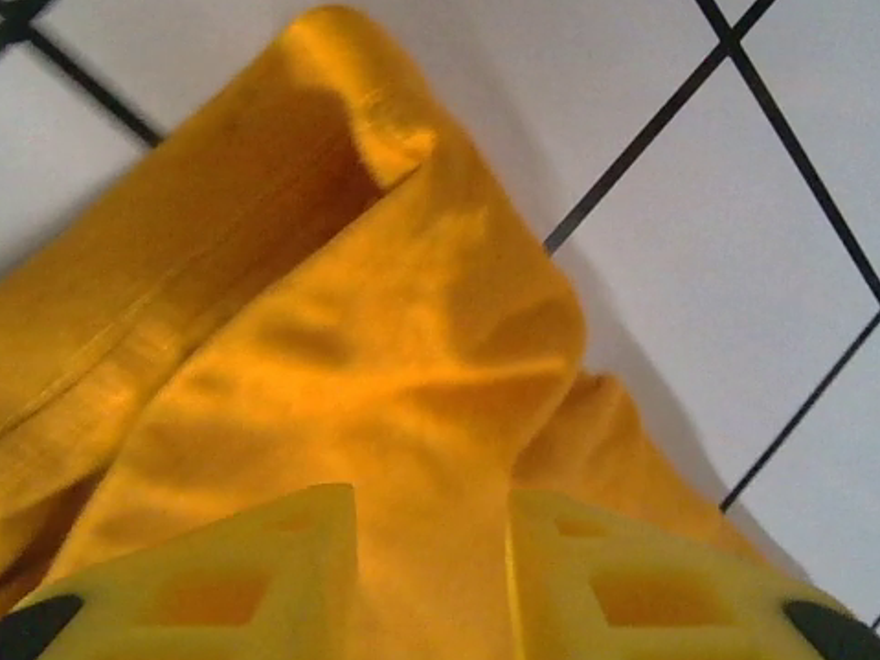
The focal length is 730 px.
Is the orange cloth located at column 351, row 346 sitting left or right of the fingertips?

Left

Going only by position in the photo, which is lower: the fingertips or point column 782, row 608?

Point column 782, row 608

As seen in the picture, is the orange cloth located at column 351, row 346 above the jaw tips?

Yes

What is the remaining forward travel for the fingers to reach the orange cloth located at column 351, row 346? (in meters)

0.034 m

